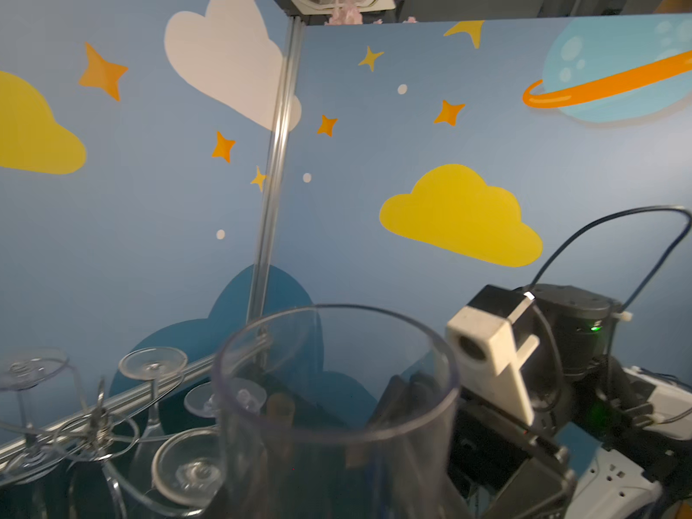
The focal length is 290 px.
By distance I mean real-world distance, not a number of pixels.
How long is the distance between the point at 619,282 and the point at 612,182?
180 millimetres

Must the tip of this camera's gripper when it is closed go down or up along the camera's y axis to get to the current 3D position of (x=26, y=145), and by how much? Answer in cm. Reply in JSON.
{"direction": "up", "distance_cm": 20.6}

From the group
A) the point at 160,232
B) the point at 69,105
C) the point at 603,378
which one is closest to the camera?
the point at 603,378

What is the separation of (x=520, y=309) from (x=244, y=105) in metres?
0.752

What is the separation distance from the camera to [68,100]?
427 millimetres

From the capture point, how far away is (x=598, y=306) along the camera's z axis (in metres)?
0.220

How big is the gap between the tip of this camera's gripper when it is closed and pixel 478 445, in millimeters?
161

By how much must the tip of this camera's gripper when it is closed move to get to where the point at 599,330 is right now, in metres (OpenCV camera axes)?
(0.191, -0.011, 0.130)

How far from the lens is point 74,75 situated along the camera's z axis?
427 millimetres

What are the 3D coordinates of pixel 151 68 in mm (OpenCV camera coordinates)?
(-341, -307, 521)

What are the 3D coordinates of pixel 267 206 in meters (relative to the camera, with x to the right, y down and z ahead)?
(-0.239, -0.142, 0.879)

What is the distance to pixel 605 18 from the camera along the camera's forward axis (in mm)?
604

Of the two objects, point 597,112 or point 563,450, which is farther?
point 597,112

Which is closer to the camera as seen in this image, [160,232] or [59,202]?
[59,202]

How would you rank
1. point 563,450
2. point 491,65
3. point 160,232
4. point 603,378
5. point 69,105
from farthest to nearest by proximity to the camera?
point 491,65
point 160,232
point 69,105
point 603,378
point 563,450

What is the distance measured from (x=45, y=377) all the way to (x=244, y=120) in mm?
643

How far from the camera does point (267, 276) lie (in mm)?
921

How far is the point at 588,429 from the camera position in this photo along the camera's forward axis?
0.250m

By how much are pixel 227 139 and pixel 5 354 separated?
1.805 ft

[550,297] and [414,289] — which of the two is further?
[414,289]

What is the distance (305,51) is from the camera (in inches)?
32.72

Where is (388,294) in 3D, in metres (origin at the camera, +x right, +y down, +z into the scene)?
(0.111, 0.093, 0.776)

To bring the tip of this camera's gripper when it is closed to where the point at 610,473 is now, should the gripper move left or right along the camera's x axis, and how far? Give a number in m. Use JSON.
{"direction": "right", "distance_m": 0.371}

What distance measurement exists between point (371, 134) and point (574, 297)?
0.632 metres

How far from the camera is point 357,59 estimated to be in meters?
0.779

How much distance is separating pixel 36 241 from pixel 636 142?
1.025 meters

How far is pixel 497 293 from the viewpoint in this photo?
0.192m
